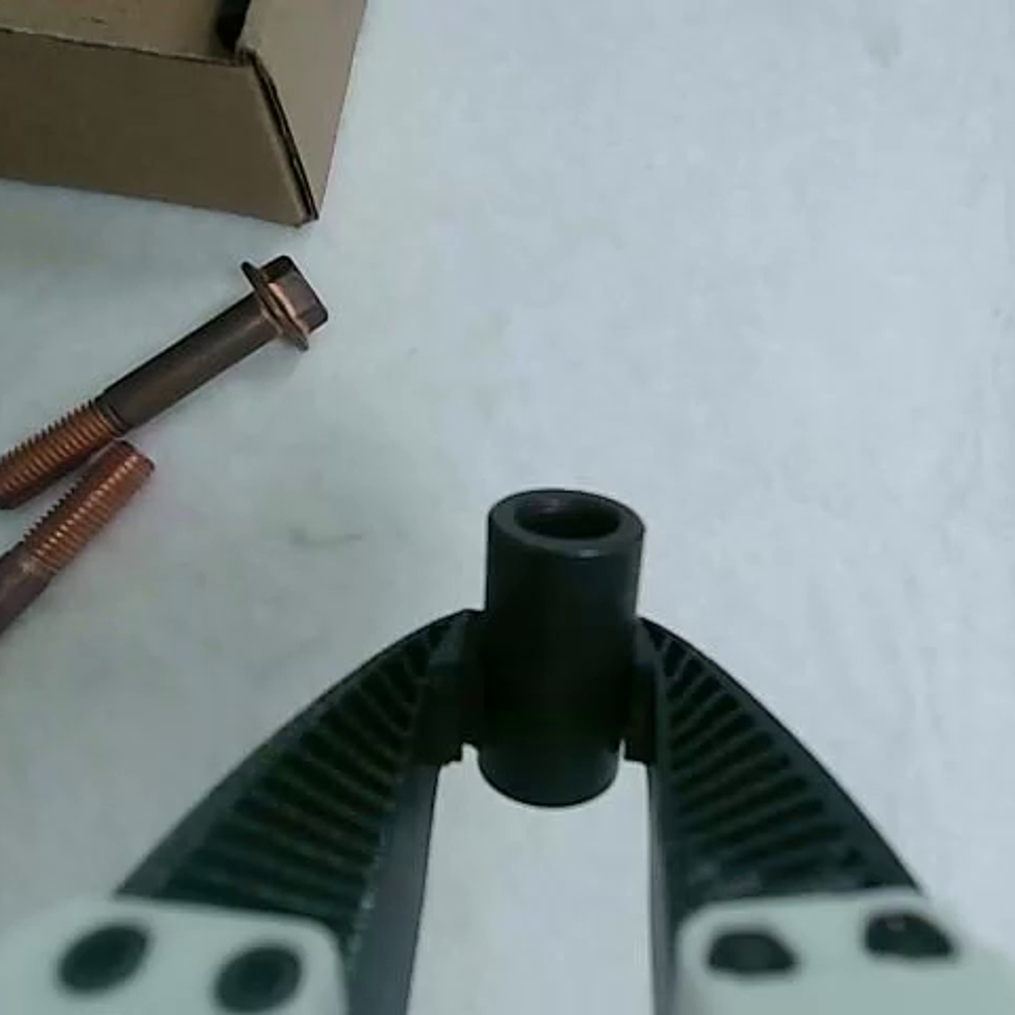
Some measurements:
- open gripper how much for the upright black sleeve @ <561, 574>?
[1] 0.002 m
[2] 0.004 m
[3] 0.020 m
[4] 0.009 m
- 3
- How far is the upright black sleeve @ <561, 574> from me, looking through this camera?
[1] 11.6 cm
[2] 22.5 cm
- 1
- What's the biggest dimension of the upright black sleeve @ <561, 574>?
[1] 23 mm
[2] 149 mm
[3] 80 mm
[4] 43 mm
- 4
